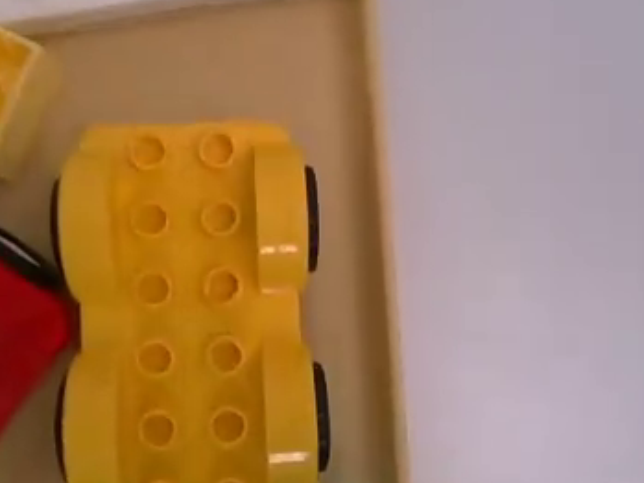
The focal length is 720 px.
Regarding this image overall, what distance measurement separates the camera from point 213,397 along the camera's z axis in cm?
16.2

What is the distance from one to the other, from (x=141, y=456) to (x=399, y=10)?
13.6 centimetres

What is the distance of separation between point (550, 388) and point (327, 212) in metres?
0.076

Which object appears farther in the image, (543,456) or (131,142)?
(543,456)

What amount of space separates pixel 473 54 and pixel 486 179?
3.5cm

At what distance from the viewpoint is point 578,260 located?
0.200 meters

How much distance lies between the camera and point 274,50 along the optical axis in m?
0.195

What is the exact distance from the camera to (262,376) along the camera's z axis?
0.533 ft

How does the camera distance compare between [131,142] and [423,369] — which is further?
[423,369]

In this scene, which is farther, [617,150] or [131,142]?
[617,150]

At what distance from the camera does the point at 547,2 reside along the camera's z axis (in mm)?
207

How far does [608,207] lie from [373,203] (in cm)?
6.5

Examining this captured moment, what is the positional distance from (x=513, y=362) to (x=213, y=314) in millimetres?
84

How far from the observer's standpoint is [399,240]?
0.643 feet

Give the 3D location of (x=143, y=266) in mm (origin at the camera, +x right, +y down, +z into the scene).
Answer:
(-42, 6, 165)

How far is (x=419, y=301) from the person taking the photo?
19.5cm

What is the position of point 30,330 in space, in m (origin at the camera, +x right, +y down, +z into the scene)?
(-0.067, 0.021, 0.161)

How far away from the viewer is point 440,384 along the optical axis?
0.193 meters

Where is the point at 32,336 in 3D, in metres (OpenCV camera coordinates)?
(-0.067, 0.022, 0.161)

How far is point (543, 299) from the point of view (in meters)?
0.198

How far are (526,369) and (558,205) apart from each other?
0.045 meters
